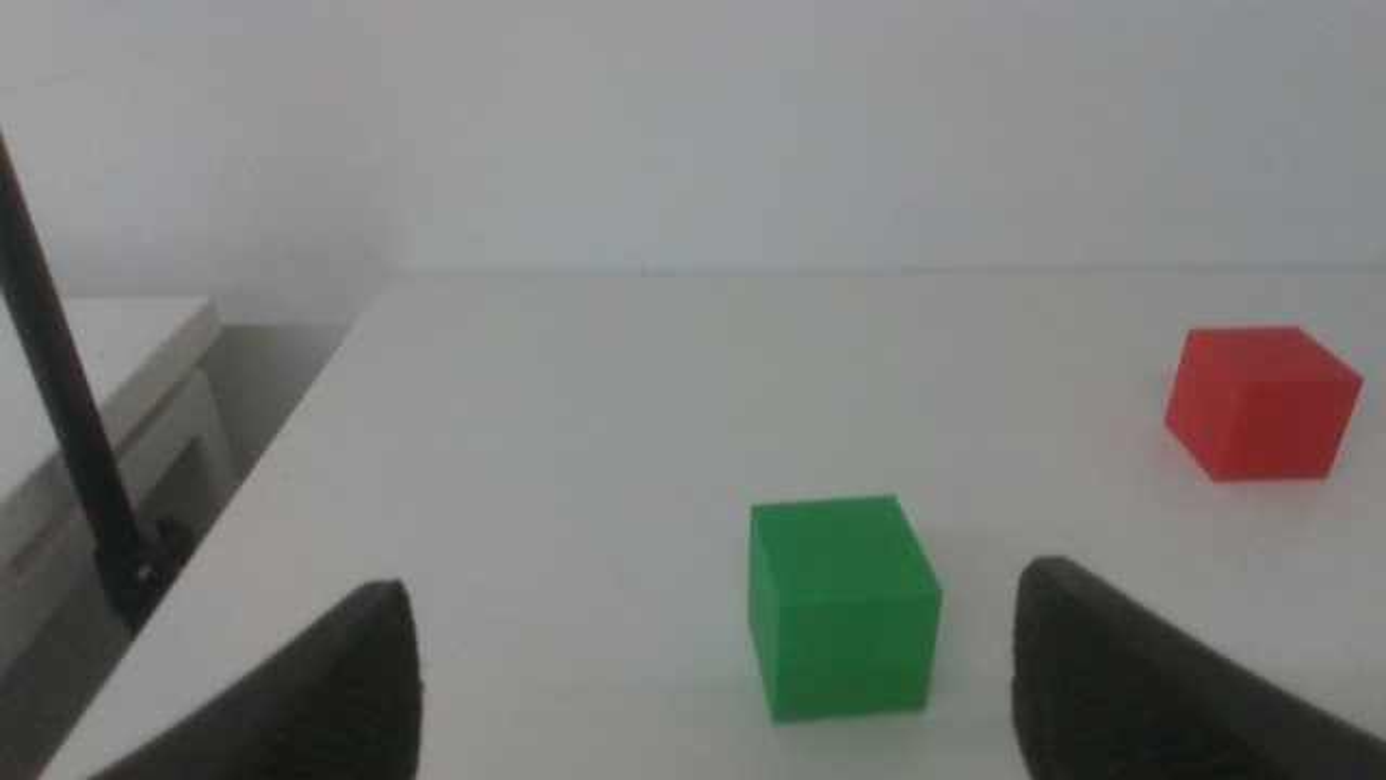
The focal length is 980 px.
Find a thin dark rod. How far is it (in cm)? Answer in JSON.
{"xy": [31, 293], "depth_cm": 38.6}
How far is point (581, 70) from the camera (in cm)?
57.9
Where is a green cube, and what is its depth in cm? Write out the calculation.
Pixel: (845, 583)
Endpoints: (838, 501), (853, 713)
Size in the image = √((853 − 838)² + (713 − 501)²) = 213 px
True size ≈ 6.8 cm
Distance from the camera = focal length × true size ÷ size in the image = 980 × 6.8 ÷ 213 = 31.3 cm
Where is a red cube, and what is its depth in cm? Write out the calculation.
Pixel: (1263, 397)
Endpoints: (1263, 328), (1263, 477)
Size in the image = 477 − 328 = 149 px
True size ≈ 6.7 cm
Distance from the camera = focal length × true size ÷ size in the image = 980 × 6.7 ÷ 149 = 44.1 cm
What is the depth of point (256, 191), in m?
0.620
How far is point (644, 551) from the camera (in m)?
0.396
